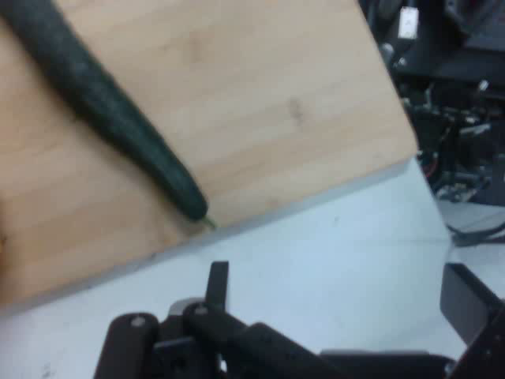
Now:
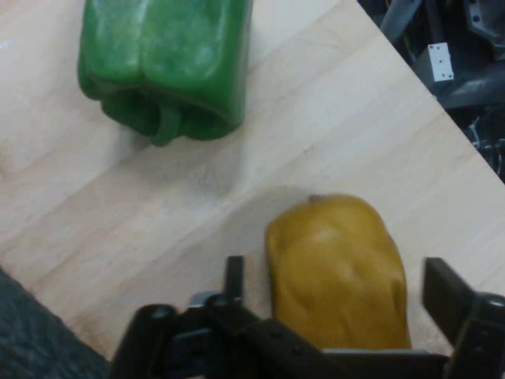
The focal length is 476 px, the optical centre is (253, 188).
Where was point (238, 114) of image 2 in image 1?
out of view
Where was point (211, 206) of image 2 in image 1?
out of view
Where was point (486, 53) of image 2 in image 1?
[451, 32]
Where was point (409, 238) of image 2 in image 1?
[295, 44]
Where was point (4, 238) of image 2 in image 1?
out of view
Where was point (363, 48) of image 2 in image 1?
out of view
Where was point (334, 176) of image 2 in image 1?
out of view
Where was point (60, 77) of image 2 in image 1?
out of view
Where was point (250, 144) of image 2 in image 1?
out of view
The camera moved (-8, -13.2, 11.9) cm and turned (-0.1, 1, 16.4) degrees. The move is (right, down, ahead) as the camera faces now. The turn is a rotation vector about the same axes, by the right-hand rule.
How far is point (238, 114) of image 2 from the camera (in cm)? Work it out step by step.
Match in image 1: out of view, so can't triangulate
Depth by eye ~ 19.9 cm
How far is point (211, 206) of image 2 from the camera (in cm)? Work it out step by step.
Match in image 1: out of view, so can't triangulate
Depth by eye ~ 22.8 cm
